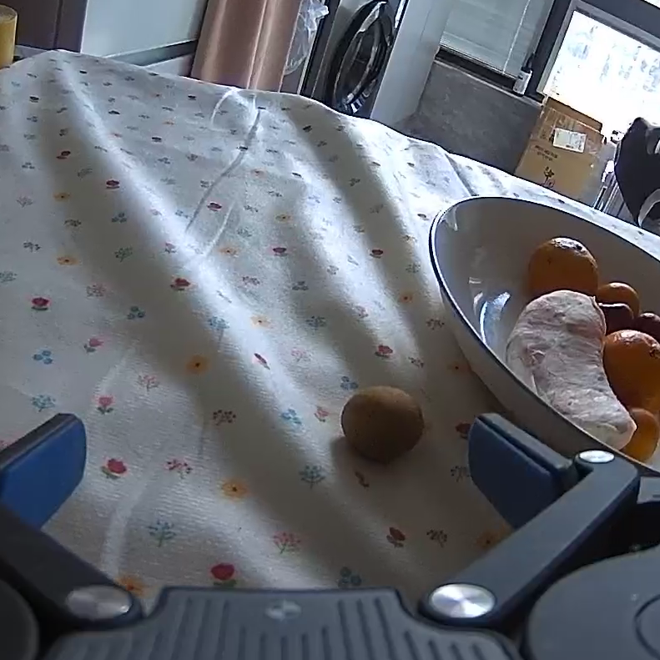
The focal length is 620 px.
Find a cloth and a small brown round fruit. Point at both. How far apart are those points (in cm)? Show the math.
Cloth: pixel (183, 264), depth ≈ 25.4 cm
Small brown round fruit: pixel (381, 418), depth ≈ 20.0 cm
Offset across the image ≈ 9.0 cm
Depth offset = 25.4 - 20.0 = 5.4 cm
Straight-line distance = √(offset across the image² + depth offset²) = √(9.0² + 5.4²) = 10.5 cm
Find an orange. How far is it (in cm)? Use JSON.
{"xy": [558, 264], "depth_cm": 30.2}
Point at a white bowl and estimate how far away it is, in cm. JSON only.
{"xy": [484, 241], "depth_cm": 30.9}
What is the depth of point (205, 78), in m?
1.160
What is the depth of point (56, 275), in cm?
24.0
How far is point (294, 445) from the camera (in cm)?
19.3
